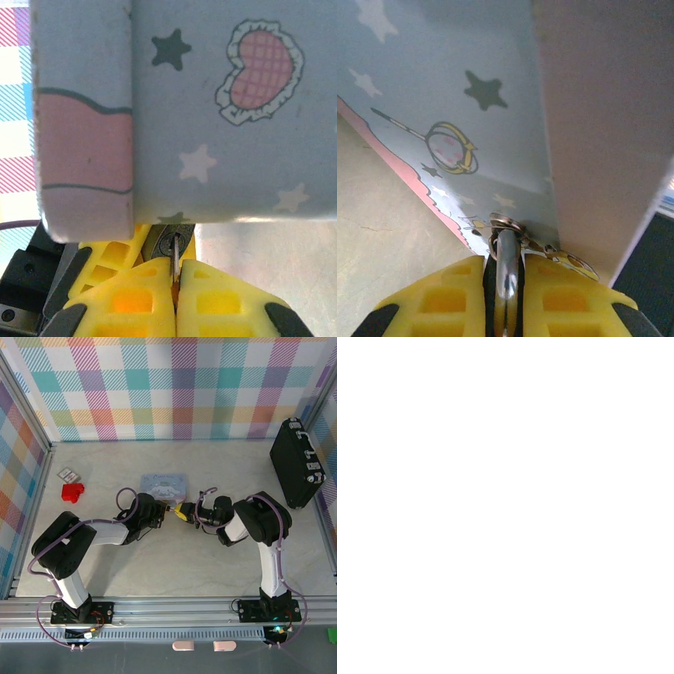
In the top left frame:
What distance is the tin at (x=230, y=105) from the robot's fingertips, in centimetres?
6.4
